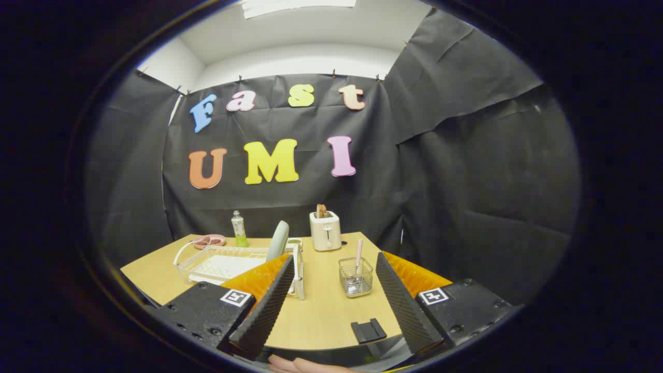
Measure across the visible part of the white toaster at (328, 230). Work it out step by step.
True size ≈ 12.7 cm
Edges: (310, 232), (339, 229)
Size in the image = sqrt((339 - 310)^2 + (232 - 229)^2) = 29 px
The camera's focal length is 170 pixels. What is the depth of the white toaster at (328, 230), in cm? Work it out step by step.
Depth = focal length * true size / size in the image = 170 * 12.7 / 29 = 74.4 cm
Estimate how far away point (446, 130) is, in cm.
60.1
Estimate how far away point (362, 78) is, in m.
1.109
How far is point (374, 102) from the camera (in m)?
1.104
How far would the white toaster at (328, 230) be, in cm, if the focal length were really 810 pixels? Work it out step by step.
Depth = focal length * true size / size in the image = 810 * 12.7 / 29 = 354.7 cm
